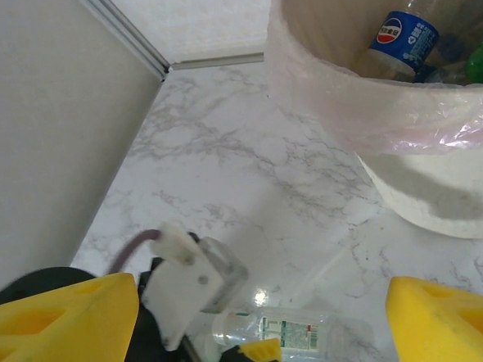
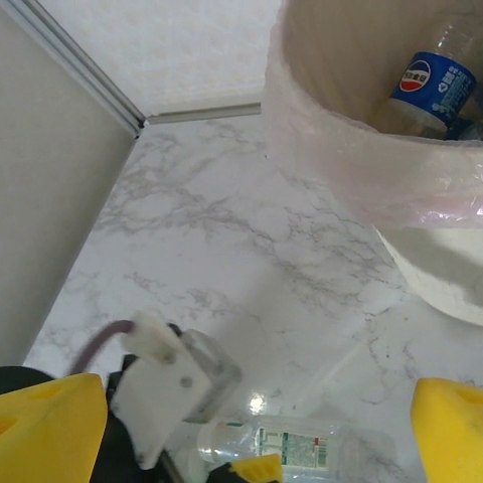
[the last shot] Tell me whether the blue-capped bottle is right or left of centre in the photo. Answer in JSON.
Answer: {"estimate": "right"}
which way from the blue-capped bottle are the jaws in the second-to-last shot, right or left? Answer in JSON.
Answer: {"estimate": "left"}
